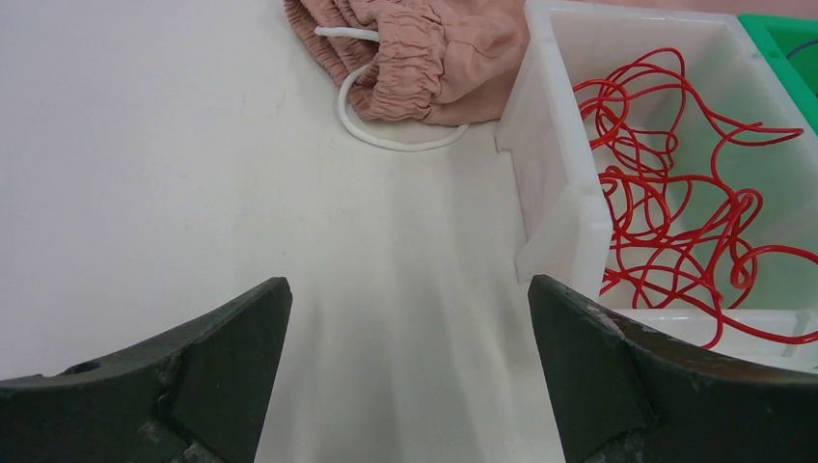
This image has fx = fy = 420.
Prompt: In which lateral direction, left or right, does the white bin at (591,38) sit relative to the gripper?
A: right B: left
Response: A

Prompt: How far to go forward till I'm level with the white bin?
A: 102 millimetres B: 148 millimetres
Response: B

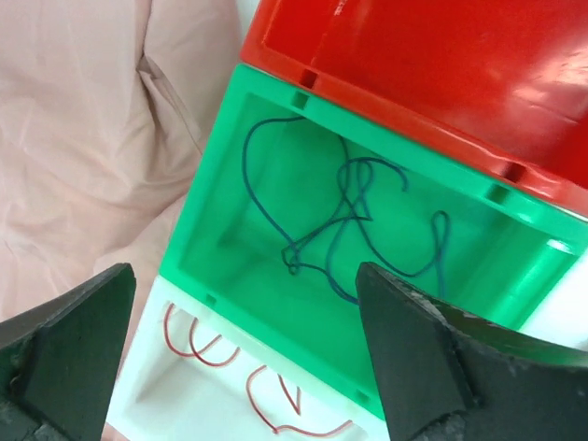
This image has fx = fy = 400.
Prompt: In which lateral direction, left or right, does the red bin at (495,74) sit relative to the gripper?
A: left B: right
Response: B

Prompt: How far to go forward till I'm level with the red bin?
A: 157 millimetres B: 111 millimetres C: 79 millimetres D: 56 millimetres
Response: B

